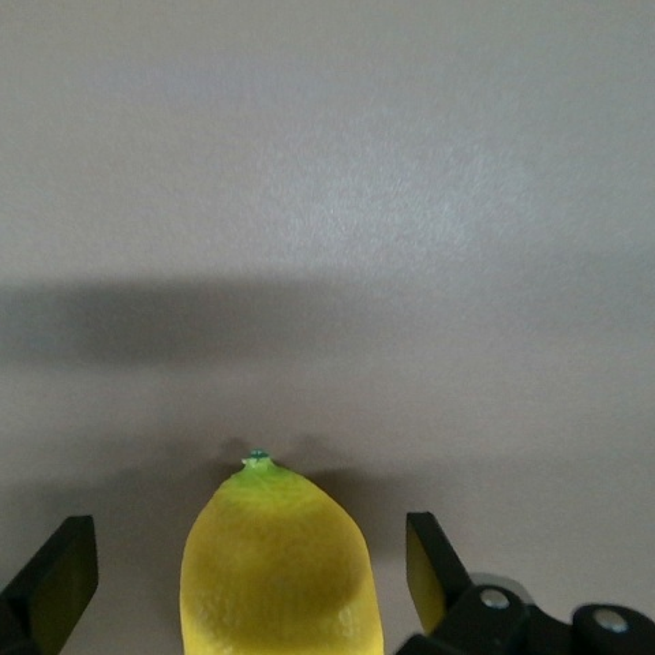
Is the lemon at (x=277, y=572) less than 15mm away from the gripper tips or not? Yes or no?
no
